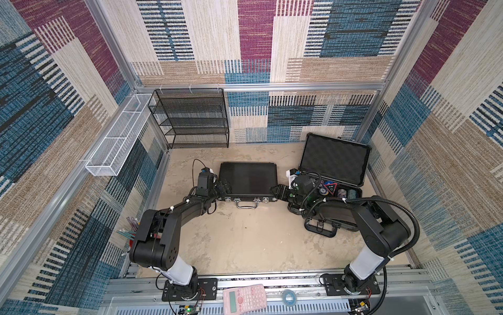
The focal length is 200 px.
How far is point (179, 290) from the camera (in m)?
0.685
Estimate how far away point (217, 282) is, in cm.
76.0
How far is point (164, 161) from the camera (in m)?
1.202
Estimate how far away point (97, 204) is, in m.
0.722
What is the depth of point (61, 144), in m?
0.586
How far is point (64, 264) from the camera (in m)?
0.596
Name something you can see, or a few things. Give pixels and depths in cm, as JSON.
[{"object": "blue tape roll", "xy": [292, 293], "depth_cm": 72.7}, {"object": "black wire mesh shelf", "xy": [188, 117], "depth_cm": 111.8}, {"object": "pink calculator", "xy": [241, 300], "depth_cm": 71.2}, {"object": "white wire mesh basket", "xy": [109, 157], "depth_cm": 71.9}]
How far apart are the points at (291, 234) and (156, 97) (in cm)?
89.4
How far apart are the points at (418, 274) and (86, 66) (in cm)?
145.6
